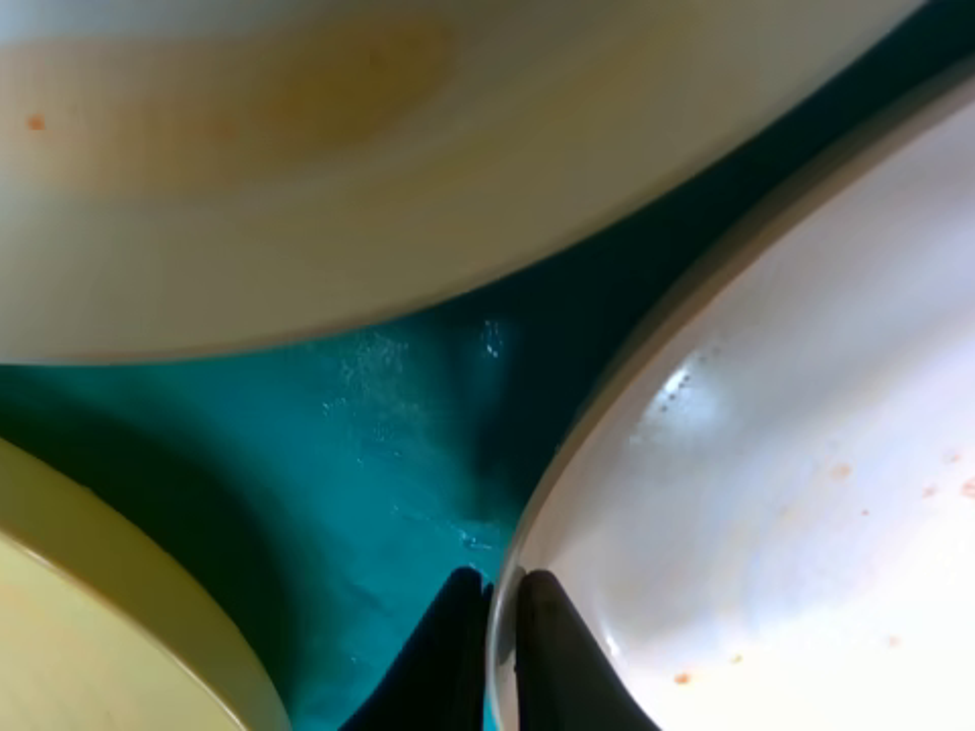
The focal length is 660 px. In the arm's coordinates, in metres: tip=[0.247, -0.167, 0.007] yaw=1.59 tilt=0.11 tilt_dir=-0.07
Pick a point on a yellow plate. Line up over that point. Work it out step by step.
Yellow plate: at (37, 626)
Spot straight below the gripper: (498, 526)
Offset right in the picture: about -0.080 m
Offset up in the picture: about -0.020 m
Picture right, in the arm's axes = (cos(yaw), sin(yaw)) = (cos(1.59), sin(1.59)) = (-0.019, 1.000)
Picture up, in the arm's axes = (-sin(yaw), cos(yaw)) = (-1.000, -0.019)
Move = offset right * picture right + offset up * picture up = -0.080 * (-0.019, 1.000) + (-0.020) * (-1.000, -0.019) = (0.022, -0.080) m
New position = tip + move = (0.247, -0.167) + (0.022, -0.080) = (0.269, -0.247) m
Length of the move = sqrt(0.022^2 + (-0.080)^2) = 0.083 m
Already lined up (within 0.02 m)? 0.083 >= 0.02, so no
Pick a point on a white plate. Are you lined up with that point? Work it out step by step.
White plate: at (835, 524)
Spot straight below the gripper: (498, 526)
Offset right in the picture: about 0.054 m
Offset up in the picture: about 0.002 m
Picture right, in the arm's axes = (cos(yaw), sin(yaw)) = (cos(1.59), sin(1.59)) = (-0.019, 1.000)
Picture up, in the arm's axes = (-sin(yaw), cos(yaw)) = (-1.000, -0.019)
Move = offset right * picture right + offset up * picture up = 0.054 * (-0.019, 1.000) + 0.002 * (-1.000, -0.019) = (-0.003, 0.054) m
New position = tip + move = (0.247, -0.167) + (-0.003, 0.054) = (0.244, -0.113) m
Length of the move = sqrt((-0.003)^2 + 0.054^2) = 0.054 m
Lined up (within 0.02 m)? 0.054 >= 0.02, so no
